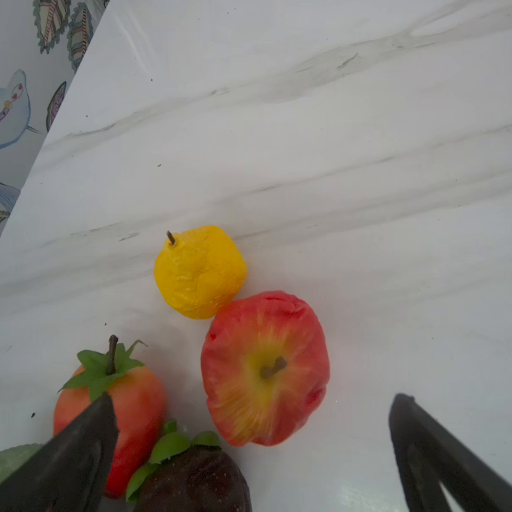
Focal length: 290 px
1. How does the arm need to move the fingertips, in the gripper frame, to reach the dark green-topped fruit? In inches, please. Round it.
1 inch to the left, 3 inches down, 1 inch forward
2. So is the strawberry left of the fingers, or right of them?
left
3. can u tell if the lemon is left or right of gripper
left
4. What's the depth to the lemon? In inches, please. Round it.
approximately 6 inches
